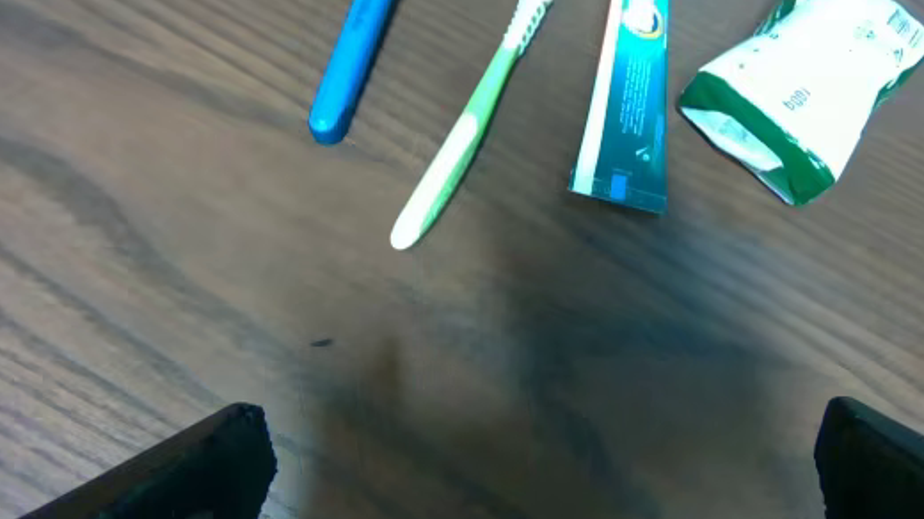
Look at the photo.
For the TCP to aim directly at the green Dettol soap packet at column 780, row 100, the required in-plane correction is 8.1 cm right and 2.8 cm up.
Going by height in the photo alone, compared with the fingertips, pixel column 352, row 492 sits lower.
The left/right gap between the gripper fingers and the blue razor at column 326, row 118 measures 6.4 cm left.
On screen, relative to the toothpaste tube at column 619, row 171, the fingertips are lower.
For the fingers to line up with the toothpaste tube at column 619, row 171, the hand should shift 3.0 cm right.
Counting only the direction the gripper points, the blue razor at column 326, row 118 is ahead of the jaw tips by 10.8 cm.
